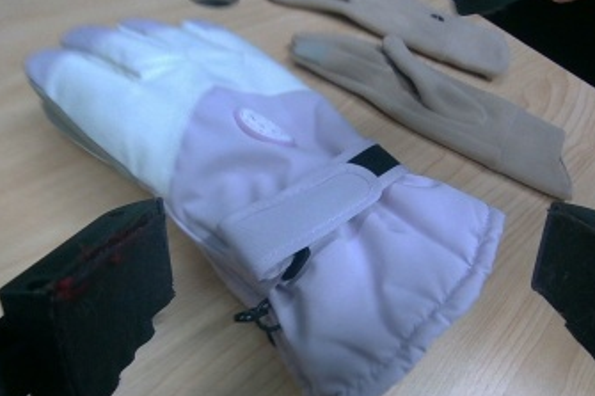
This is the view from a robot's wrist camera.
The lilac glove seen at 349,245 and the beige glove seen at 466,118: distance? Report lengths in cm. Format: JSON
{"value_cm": 20.4}
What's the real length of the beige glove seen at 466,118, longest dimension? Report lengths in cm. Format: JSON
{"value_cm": 23.3}
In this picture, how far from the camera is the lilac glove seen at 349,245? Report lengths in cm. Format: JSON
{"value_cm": 15.1}
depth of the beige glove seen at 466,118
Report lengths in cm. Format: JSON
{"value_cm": 30.3}
